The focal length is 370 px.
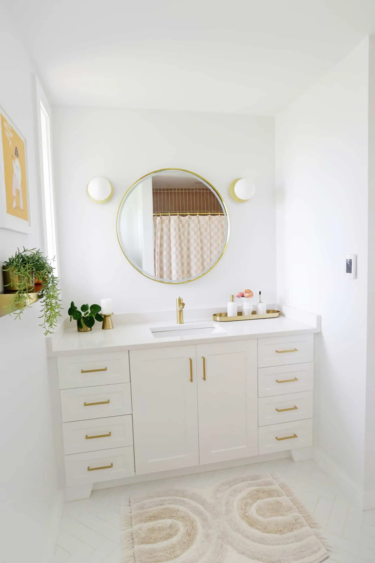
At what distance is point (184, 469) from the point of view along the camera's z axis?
7.60ft

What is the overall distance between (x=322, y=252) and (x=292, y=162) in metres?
0.75

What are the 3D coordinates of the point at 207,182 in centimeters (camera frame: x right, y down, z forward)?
(15, -73, 272)

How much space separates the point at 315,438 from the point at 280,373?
0.51 metres

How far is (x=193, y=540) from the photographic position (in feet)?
5.90

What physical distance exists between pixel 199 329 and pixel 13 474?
157cm

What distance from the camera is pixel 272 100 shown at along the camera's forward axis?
2.53m

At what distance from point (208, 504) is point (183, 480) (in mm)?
269

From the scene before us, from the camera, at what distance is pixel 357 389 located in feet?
6.63

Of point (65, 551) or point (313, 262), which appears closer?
point (65, 551)

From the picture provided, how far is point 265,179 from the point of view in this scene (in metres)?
2.86

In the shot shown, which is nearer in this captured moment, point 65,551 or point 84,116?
point 65,551

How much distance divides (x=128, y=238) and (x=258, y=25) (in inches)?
58.4

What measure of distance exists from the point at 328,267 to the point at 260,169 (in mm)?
1029

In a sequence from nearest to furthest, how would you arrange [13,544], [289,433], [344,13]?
[13,544] < [344,13] < [289,433]

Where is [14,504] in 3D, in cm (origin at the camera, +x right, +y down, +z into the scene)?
(-59, 76, 126)

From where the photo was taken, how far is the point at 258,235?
9.42 ft

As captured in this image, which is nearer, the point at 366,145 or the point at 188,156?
the point at 366,145

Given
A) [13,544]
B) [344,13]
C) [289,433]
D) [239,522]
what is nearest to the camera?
[13,544]

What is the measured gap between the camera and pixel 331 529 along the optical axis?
184 cm

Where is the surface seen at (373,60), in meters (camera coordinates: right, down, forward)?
(0.92, -1.09, 1.82)

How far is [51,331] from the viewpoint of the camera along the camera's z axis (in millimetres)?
2072

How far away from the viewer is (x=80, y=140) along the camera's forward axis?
99.5 inches
